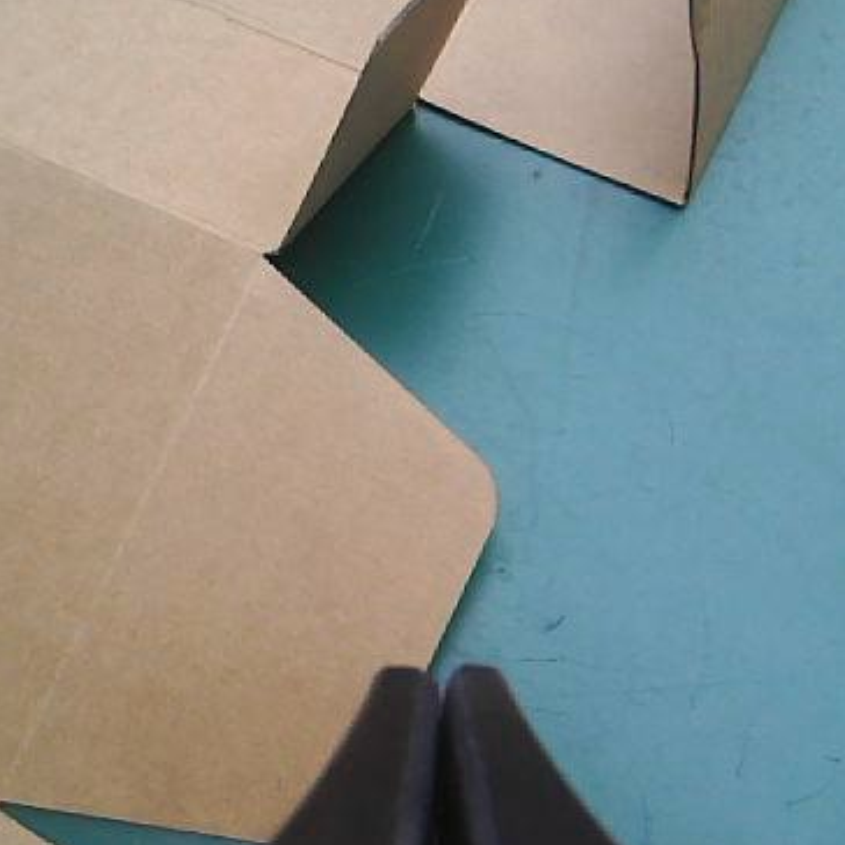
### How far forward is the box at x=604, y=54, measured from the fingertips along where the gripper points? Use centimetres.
33.0

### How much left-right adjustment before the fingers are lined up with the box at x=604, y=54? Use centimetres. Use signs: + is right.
6.2

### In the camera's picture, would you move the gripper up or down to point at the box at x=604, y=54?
up

